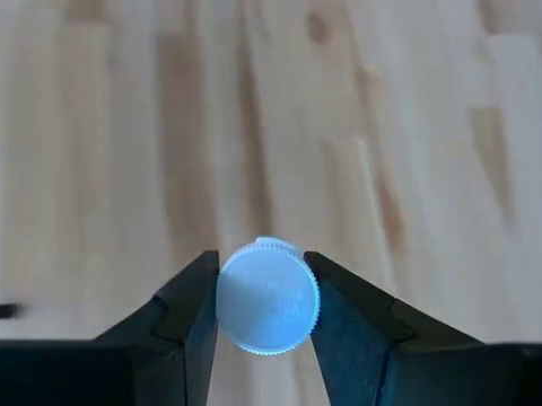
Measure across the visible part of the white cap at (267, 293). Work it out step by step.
True span ≈ 2.8 cm
Edge pixels: (267, 237), (267, 354)
Span in the image = 354 − 237 = 117 px
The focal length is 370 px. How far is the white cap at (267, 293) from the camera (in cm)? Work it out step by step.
Distance from the camera = focal length × true span ÷ span in the image = 370 × 2.8 ÷ 117 = 8.9 cm
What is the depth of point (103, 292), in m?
0.284
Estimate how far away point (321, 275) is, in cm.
8.9
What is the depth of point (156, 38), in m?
0.334
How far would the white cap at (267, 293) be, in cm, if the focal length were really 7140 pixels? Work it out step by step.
Distance from the camera = focal length × true span ÷ span in the image = 7140 × 2.8 ÷ 117 = 170.9 cm
